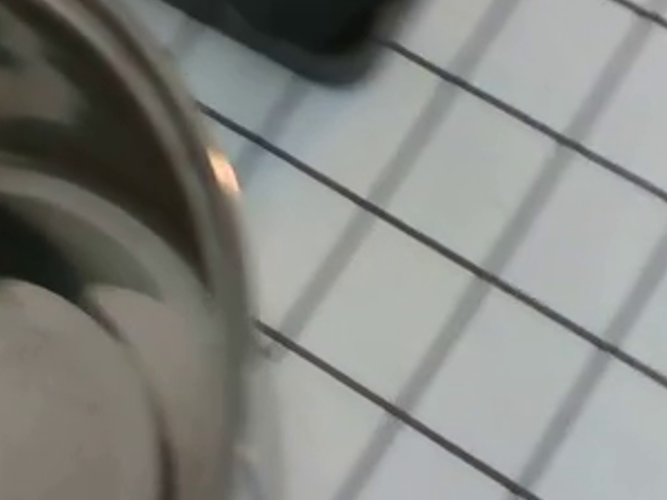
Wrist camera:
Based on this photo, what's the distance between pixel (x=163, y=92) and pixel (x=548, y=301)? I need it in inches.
About 6 in
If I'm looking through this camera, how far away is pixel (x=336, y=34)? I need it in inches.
About 17 in
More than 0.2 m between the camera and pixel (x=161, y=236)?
Yes
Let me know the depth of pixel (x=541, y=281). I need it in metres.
About 0.40 m
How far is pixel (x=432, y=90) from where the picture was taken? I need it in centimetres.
About 42 cm
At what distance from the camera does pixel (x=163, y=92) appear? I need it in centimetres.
About 29 cm
